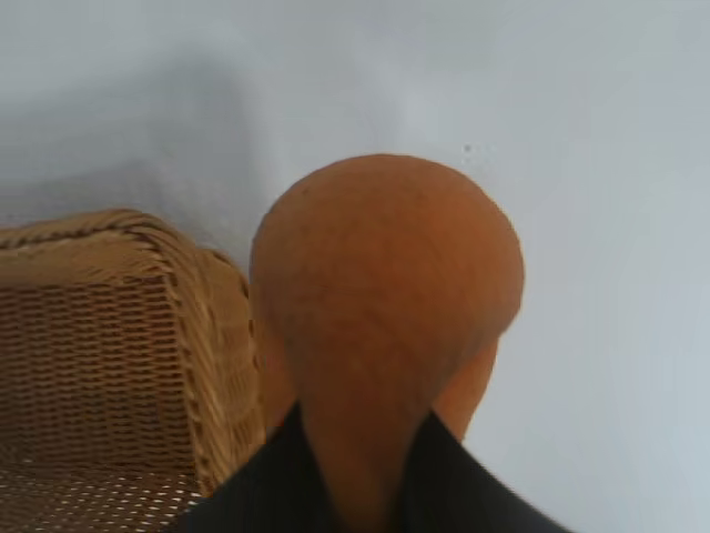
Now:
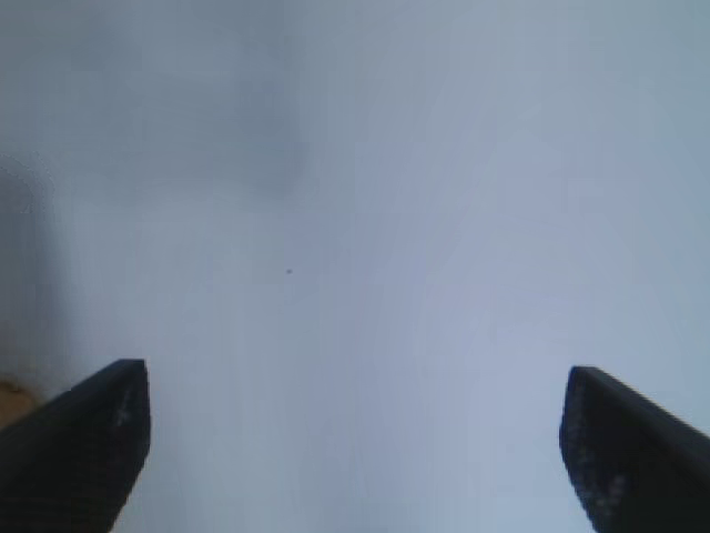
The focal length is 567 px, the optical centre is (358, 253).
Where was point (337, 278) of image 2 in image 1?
[552, 140]
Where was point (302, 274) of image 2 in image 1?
[509, 138]
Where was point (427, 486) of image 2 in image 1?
[661, 395]
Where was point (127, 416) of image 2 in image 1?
on the gripper
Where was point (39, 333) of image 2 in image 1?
[249, 204]
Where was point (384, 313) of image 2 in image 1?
[611, 181]
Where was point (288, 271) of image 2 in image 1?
[493, 135]
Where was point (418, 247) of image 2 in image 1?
[661, 97]
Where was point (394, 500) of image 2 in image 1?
[615, 406]
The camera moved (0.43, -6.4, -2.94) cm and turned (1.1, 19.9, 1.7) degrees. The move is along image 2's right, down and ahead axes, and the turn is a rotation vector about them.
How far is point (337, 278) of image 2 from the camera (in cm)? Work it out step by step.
Same point in image 1: (552, 140)
Lens distortion: small
Corrected for the turn = (552, 140) rotated by (-1.1, -19.9, -1.7) degrees = (345, 154)
Disparity in y = 154 - 278 = -124 px
Pixels from centre = 154 - 253 = -99 px
Depth = (focal length * move down - pixels from centre * move ahead) / disparity = (567 * (-6.4) - (-99) * (-2.94)) / (-124) = (-3628.8 - 291.06) / (-124) = -3919.86 / (-124) = 31.6 cm
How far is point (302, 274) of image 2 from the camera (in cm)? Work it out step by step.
Same point in image 1: (509, 138)
Lens distortion: small
Corrected for the turn = (509, 138) rotated by (-1.1, -19.9, -1.7) degrees = (305, 151)
Disparity in y = 151 - 274 = -123 px
Pixels from centre = 151 - 253 = -102 px
Depth = (focal length * move down - pixels from centre * move ahead) / disparity = (567 * (-6.4) - (-102) * (-2.94)) / (-123) = (-3628.8 - 299.88) / (-123) = -3928.68 / (-123) = 31.9 cm
